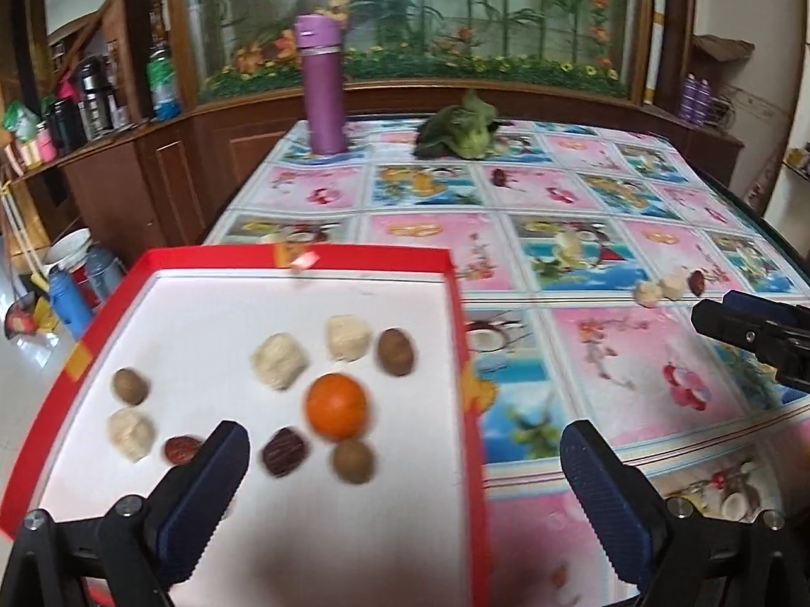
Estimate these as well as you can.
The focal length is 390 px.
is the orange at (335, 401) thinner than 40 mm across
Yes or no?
Yes
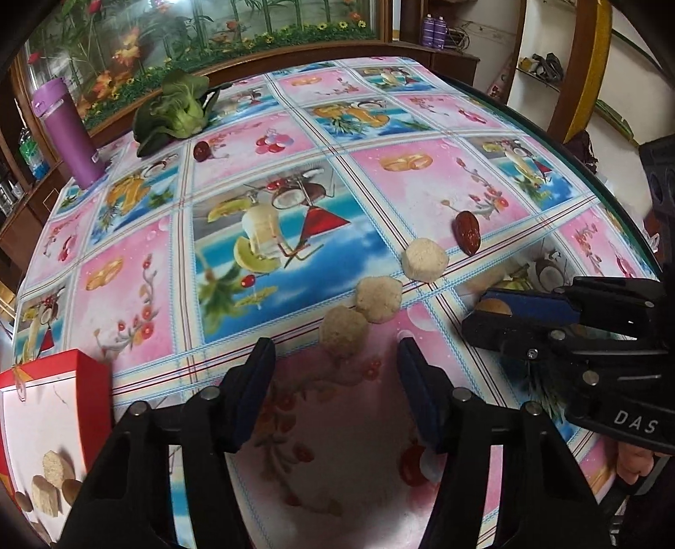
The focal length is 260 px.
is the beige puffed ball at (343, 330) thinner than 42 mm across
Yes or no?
Yes
